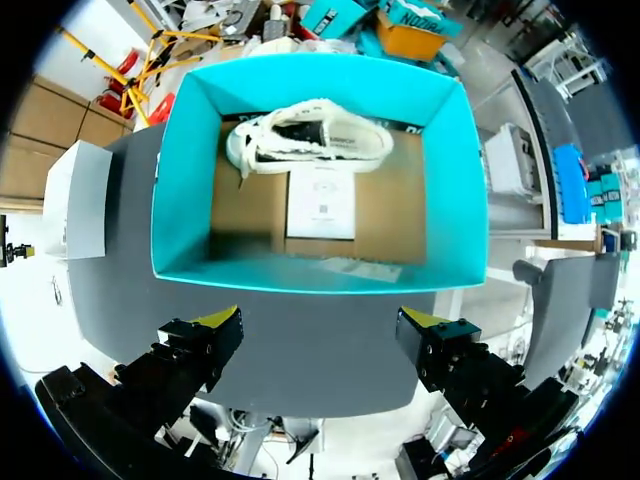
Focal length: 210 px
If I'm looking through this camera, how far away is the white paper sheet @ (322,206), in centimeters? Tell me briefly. The camera is separated from the white paper sheet @ (322,206) by 35.0 cm.
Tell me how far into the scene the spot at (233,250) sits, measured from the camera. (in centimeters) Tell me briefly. The spot at (233,250) has a depth from the camera of 34.4 cm.
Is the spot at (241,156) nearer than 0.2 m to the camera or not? no
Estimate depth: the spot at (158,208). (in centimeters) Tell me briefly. Measured from the camera, the spot at (158,208) is 19.8 cm away.
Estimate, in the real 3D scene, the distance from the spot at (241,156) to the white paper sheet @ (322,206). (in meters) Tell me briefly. Straight-line distance, the spot at (241,156) to the white paper sheet @ (322,206): 0.155 m.
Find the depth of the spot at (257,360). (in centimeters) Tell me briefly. Relative to the camera, the spot at (257,360) sits at a depth of 35.2 cm.
